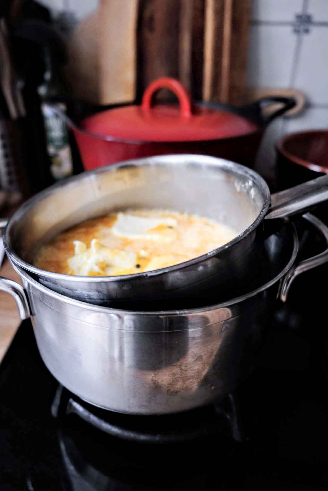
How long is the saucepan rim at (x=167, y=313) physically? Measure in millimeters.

~197 mm

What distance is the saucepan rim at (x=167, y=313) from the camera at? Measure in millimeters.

~428 mm

